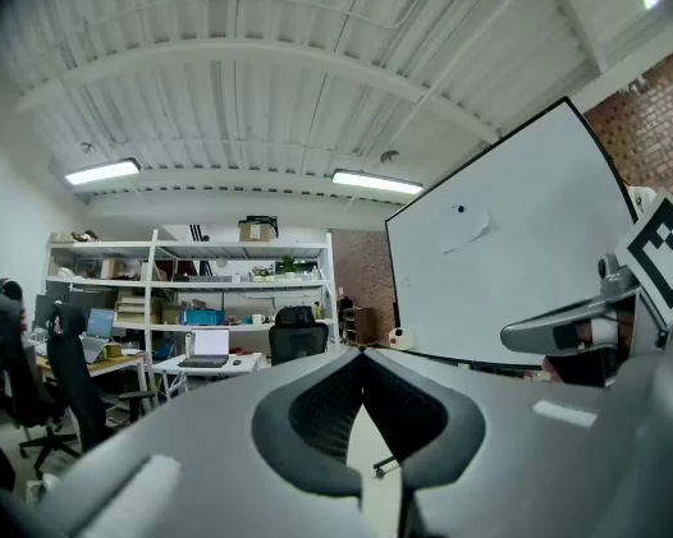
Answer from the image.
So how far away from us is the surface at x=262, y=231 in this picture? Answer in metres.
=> 2.042
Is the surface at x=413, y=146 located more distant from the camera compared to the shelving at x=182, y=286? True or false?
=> true
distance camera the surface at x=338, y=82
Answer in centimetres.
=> 120.1
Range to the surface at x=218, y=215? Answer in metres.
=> 2.543
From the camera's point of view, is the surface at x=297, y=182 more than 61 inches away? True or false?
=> true
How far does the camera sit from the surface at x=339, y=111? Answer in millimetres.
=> 1503
